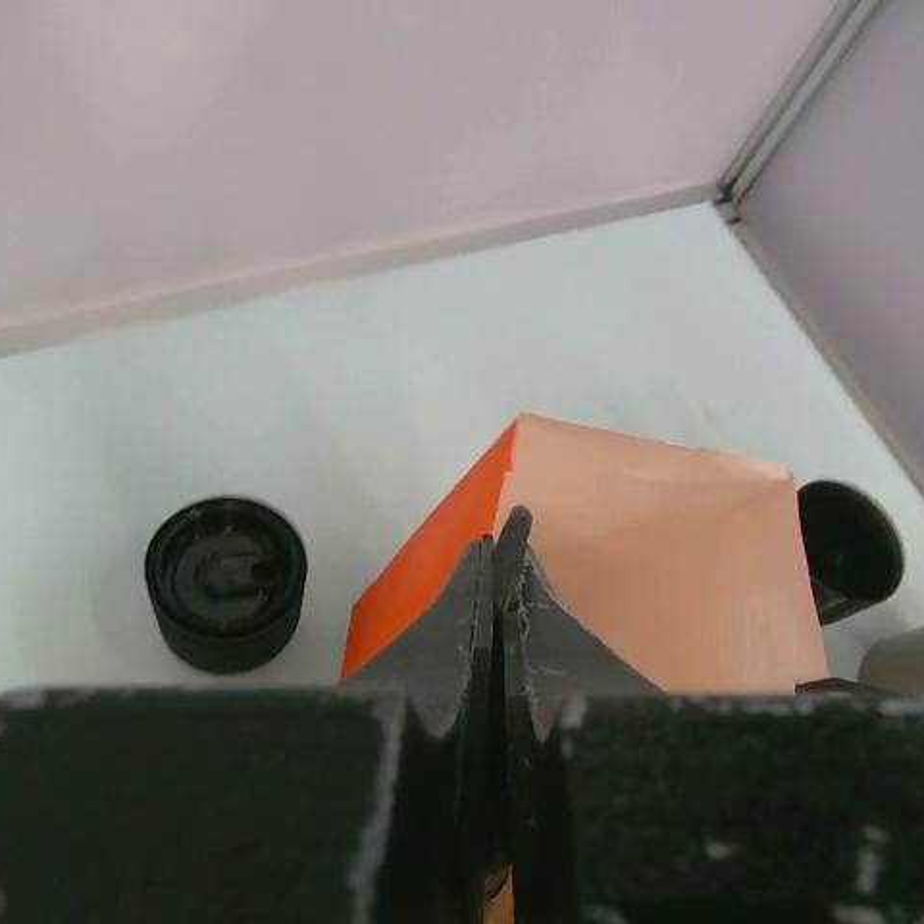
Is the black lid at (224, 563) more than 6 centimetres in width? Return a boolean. true
